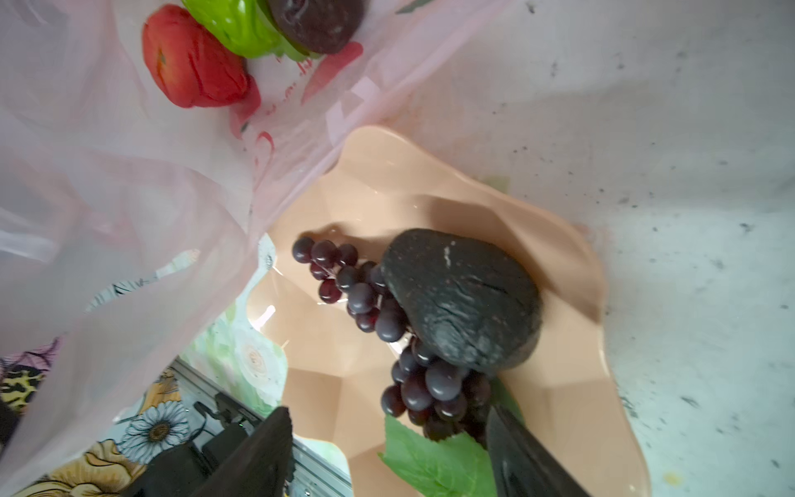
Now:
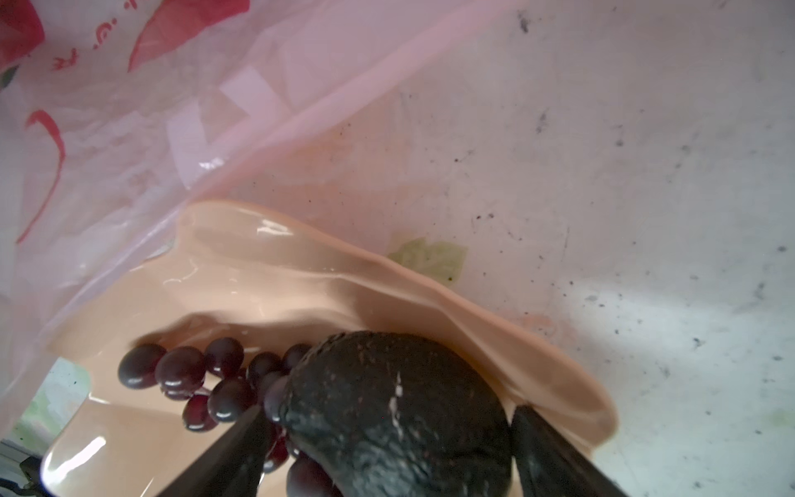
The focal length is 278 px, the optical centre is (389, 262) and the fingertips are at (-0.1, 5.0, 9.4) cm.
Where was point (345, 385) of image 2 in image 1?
[421, 241]
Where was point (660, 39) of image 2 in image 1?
out of view
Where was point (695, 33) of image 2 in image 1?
out of view
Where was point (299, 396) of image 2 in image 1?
[394, 248]
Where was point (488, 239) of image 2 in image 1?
[524, 167]
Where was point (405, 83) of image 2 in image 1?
[452, 67]
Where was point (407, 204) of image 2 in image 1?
[462, 153]
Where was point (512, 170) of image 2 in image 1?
[537, 109]
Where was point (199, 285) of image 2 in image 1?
[341, 199]
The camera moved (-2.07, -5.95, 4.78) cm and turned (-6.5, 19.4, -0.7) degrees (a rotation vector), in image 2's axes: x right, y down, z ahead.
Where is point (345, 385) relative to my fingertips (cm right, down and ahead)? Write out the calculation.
Match in image 1: (421, 241)
Lens distortion: small
Corrected for the turn = (421, 241) rotated by (6.5, -19.4, 0.7) degrees = (326, 208)
Shift in y = 208 - 385 = -177 px
Pixels from centre = 208 - 262 = -54 px
Depth = (focal length · move down - pixels from centre · move ahead) / shift = (278 · (-5.95) - (-54) · 4.78) / (-177) = (-1654.1 - (-258.12)) / (-177) = -1395.98 / (-177) = 7.9 cm
Right of the camera ≈ -1.2 cm
Down from the camera ≈ 3.2 cm
From the fingertips = (right, down, depth) - fingertips = (-1.2, 3.2, 7.9) - (-0.1, 5.0, 9.4) = (-1.1, -1.8, -1.5) cm
Would the fingertips close on that exact spot? no
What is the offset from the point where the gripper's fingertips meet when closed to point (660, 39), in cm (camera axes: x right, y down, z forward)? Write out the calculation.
Match in image 1: out of view, so can't triangulate
Depth ≈ 8.8 cm
Right of the camera ≈ 8.5 cm
Down from the camera ≈ -6.6 cm
From the fingertips = (right, down, depth) - fingertips = (8.5, -6.6, 8.8) - (-0.1, 5.0, 9.4) = (8.6, -11.6, -0.6) cm
Would the fingertips close on that exact spot? no
